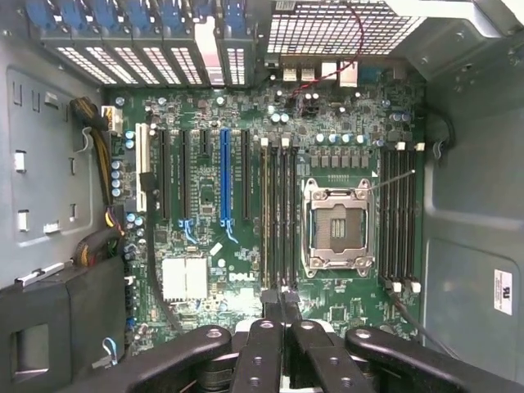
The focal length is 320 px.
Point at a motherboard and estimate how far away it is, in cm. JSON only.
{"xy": [290, 188], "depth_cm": 33.0}
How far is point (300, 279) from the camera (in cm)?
33.6
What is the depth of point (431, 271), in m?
0.328
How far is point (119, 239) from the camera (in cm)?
30.7
